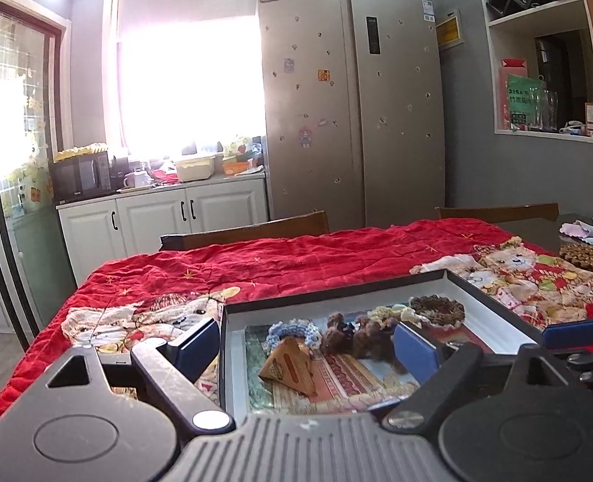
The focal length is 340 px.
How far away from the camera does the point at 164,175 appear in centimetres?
196.0

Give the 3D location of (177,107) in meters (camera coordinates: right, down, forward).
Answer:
(-0.842, -0.930, 2.109)

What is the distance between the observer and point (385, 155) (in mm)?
1551

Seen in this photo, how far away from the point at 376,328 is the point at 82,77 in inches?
101.21

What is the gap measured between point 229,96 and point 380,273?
1982mm

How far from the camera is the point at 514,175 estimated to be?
3.894 ft

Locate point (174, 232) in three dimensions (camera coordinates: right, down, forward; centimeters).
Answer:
(-71.2, -5.1, 186.8)

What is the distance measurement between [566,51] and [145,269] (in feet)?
6.15

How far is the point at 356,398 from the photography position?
280 millimetres

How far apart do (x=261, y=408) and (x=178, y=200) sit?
1.73 metres

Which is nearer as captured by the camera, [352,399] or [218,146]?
[352,399]

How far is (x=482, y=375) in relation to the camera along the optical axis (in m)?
0.08

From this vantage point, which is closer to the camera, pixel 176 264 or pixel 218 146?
pixel 176 264

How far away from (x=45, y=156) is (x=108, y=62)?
0.80 m

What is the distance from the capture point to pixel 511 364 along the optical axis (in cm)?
7.8

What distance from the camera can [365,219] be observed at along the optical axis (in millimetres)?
1626

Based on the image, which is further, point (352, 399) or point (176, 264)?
point (176, 264)

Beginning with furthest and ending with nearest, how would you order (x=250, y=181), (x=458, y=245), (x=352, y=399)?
(x=250, y=181)
(x=458, y=245)
(x=352, y=399)

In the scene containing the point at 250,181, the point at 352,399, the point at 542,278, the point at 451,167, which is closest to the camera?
the point at 352,399

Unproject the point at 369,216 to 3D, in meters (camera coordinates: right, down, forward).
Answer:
(0.357, -0.120, 1.619)

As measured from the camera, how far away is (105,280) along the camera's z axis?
591 millimetres

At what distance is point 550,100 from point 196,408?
1.55 meters

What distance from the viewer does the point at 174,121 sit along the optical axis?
2.13 metres
